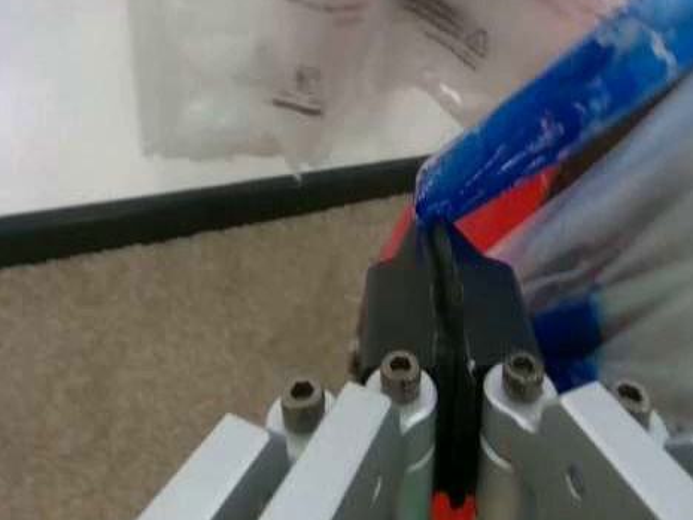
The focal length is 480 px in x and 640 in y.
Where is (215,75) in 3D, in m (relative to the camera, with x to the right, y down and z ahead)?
(-0.072, -0.078, 0.277)

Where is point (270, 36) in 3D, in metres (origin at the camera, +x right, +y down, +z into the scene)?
(-0.040, -0.091, 0.266)

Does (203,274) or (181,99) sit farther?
(203,274)

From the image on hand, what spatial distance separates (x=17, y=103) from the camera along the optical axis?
34.0 cm

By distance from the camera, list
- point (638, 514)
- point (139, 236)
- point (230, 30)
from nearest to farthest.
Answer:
point (638, 514), point (230, 30), point (139, 236)

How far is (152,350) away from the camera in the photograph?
1.492 ft

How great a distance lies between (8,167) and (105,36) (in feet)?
0.388

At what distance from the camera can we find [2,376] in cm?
41.6

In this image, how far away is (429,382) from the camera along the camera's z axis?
9.4 cm

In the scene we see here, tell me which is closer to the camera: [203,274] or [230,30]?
[230,30]

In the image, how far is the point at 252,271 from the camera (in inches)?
20.16

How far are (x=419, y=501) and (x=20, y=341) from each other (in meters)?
0.441

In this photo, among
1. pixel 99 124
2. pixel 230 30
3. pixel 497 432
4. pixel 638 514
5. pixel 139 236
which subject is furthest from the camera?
pixel 139 236

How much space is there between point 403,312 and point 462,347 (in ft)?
0.053

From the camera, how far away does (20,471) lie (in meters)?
0.395

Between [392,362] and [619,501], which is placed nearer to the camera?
[619,501]

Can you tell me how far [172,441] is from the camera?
43.1cm

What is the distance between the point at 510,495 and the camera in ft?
0.303

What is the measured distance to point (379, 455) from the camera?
0.260 ft

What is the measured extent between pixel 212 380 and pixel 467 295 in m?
0.387

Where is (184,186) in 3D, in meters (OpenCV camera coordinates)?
(-0.148, -0.051, 0.463)

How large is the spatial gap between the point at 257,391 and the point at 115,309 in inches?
5.51

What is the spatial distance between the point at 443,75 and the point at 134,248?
31.8 centimetres
